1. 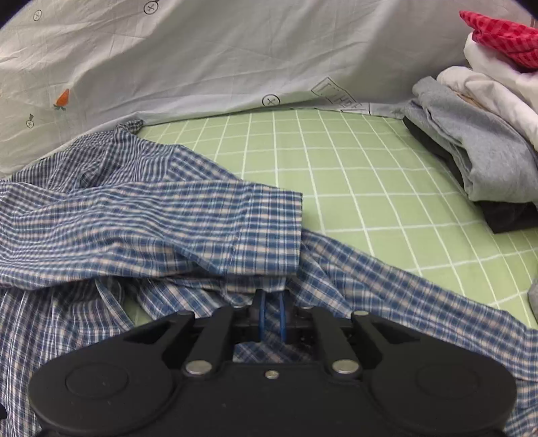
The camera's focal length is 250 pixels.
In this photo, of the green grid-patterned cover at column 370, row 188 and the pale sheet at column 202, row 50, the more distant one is the pale sheet.
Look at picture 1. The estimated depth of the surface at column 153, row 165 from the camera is 10.8 in.
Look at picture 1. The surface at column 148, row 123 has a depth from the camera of 15.7 in.
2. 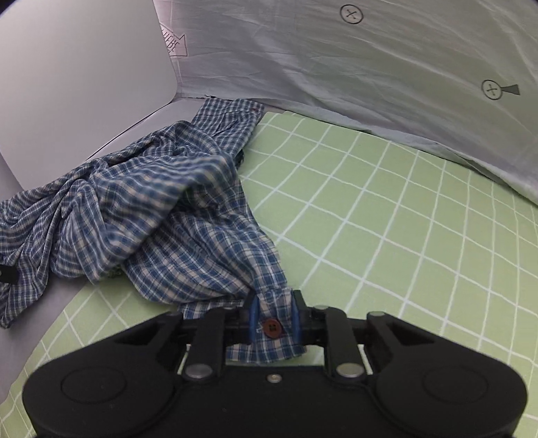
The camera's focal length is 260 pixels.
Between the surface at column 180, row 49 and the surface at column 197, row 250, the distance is 18.9 in.
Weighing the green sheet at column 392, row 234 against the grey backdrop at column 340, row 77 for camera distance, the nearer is the green sheet.
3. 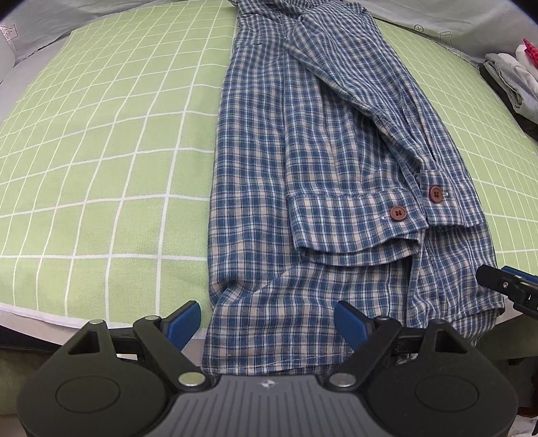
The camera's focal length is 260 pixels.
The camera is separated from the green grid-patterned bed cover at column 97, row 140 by 7.9 in.
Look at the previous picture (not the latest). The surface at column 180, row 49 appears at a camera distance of 17.1 in.
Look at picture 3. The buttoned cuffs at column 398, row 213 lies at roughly 6.5 in from the camera.
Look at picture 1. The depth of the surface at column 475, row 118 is 7.1 in.
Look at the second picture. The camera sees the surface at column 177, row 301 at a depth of 6.2 in.
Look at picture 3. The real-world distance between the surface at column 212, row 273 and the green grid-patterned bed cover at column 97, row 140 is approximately 7.1 in.
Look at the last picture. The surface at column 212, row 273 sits 6.0 in from the camera.
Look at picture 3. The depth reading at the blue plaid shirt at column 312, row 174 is 7.3 in.
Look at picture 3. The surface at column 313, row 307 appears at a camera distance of 5.8 in.
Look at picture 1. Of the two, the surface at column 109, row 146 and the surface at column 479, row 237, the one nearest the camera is the surface at column 479, row 237.
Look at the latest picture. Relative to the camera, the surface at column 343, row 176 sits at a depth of 7.3 in.
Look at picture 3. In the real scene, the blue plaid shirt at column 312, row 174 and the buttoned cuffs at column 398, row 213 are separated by 2.7 in, point to point.
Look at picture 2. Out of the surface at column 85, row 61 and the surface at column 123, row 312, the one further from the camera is the surface at column 85, row 61.
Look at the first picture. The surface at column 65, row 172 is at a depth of 11.9 in.
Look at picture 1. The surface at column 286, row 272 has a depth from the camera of 5.4 in.
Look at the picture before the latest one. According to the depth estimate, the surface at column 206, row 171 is 6.9 in from the camera.
